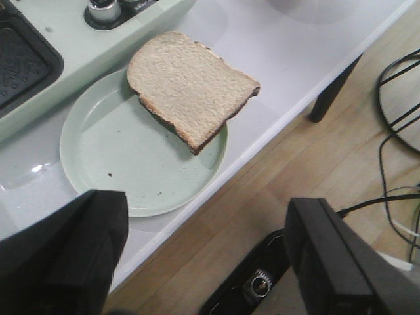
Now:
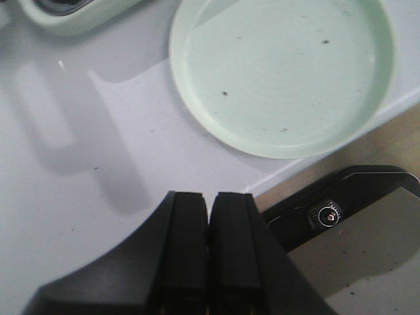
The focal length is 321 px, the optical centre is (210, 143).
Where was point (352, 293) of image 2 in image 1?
out of view
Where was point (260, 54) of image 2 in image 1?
[134, 142]
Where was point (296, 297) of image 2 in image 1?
on the gripper
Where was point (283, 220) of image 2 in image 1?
[223, 304]
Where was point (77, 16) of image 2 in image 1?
out of view
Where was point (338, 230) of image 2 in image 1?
[273, 296]
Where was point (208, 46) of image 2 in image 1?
[92, 143]
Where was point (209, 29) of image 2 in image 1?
[91, 130]
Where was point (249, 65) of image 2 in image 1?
[127, 151]
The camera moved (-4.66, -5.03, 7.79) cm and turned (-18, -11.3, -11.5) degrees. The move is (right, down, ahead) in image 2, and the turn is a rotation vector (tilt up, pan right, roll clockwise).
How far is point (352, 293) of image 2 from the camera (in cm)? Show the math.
Same point in image 1: out of view, so can't triangulate
Estimated depth ≈ 57.7 cm
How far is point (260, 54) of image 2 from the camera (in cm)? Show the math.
Same point in image 1: (134, 142)
Lens distortion: small
With the camera's turn undone = (134, 142) rotated by (18, 11.3, 11.5) degrees = (209, 30)
Disparity in x = 209 - 260 = -51 px
Pixels from centre = 209 - 210 = -1 px
Depth = (focal length * move right - pixels from centre * move ahead) / disparity = (321 * (-4.66) - (-1) * 7.79) / (-51) = (-1495.86 - (-7.79)) / (-51) = -1488.07 / (-51) = 29.2 cm
